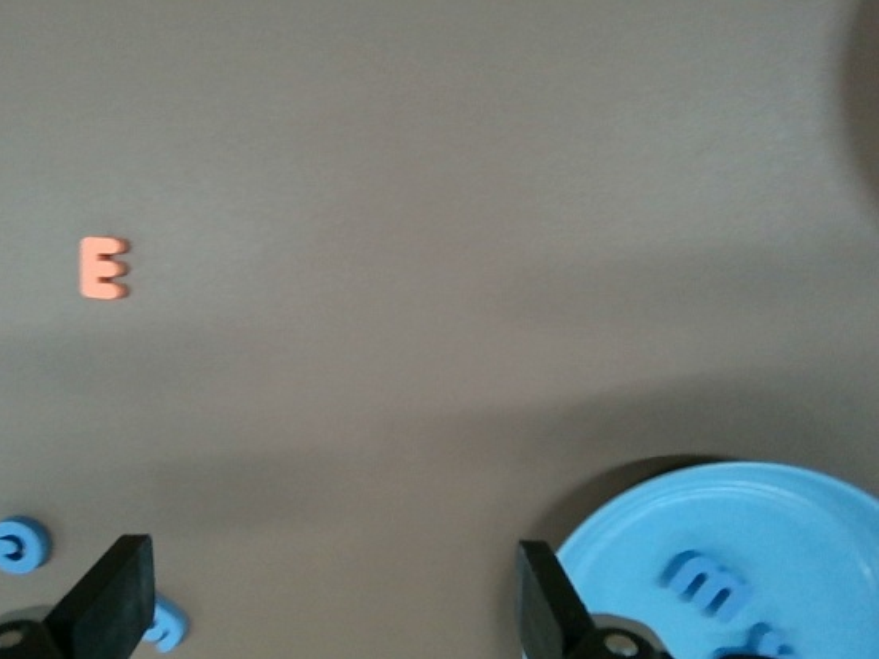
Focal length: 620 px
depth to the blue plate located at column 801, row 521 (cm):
29.7
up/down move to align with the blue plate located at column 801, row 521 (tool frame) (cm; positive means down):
3.9
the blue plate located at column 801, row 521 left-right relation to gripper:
right
